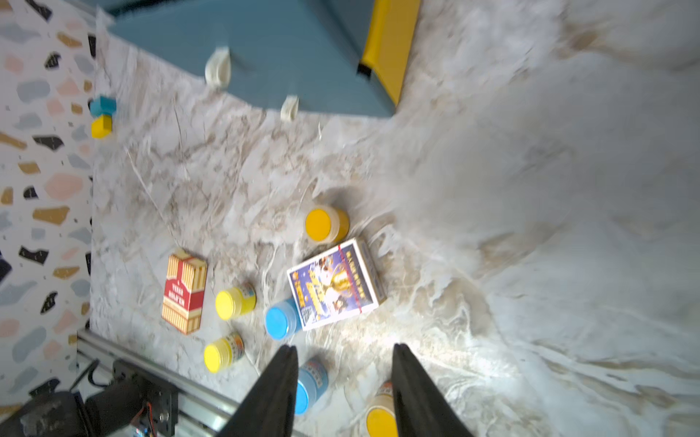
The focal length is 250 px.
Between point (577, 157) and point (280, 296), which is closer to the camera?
point (577, 157)

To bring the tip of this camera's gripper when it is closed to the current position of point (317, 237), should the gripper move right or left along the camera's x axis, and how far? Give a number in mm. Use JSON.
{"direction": "left", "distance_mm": 26}

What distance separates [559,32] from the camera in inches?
6.78

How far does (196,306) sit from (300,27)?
359 millimetres

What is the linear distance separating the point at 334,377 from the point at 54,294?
27.62 inches

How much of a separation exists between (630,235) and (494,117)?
0.110m

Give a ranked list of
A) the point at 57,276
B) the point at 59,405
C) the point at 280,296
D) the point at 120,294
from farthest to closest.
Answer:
1. the point at 57,276
2. the point at 120,294
3. the point at 59,405
4. the point at 280,296

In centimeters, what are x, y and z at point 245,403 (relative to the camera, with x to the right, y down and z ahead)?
(-2.6, 4.7, 6.6)

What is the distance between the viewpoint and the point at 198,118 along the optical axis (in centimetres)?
36.9

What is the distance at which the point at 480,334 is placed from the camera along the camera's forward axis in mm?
190

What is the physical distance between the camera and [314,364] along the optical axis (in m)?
0.255

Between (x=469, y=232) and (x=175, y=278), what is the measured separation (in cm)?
38.4

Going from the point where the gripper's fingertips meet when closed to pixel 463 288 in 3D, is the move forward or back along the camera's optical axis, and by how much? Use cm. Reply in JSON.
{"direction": "forward", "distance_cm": 10.2}

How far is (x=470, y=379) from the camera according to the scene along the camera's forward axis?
0.633ft

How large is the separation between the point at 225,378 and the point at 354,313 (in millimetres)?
234

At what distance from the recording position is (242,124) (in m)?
0.323

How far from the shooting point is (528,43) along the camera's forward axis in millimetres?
181

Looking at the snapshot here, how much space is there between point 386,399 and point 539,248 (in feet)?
0.529

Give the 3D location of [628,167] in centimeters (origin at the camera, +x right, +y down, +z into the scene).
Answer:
(17.9, -2.9, 15.5)

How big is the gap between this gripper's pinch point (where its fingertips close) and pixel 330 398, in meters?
0.201

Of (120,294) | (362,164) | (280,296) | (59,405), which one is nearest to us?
(362,164)

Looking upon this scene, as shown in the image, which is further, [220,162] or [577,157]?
[220,162]

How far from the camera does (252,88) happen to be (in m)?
0.226

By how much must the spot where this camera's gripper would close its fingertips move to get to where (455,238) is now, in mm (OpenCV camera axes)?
(90, -35, 105)

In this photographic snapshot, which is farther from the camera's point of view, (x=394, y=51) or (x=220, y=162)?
(x=220, y=162)

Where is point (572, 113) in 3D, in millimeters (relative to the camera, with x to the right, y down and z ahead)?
(156, -66, 168)

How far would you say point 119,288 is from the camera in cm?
47.9
